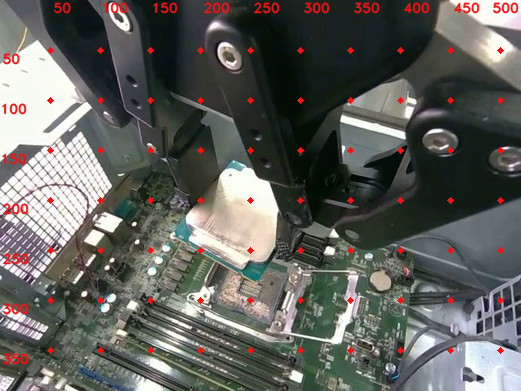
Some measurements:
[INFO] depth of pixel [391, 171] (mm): 100
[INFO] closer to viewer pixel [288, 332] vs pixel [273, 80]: pixel [273, 80]
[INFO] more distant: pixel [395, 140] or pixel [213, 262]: pixel [213, 262]
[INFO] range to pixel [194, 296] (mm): 297
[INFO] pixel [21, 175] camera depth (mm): 226
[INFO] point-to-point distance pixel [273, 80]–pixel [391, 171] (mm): 53
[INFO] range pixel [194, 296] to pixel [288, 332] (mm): 92
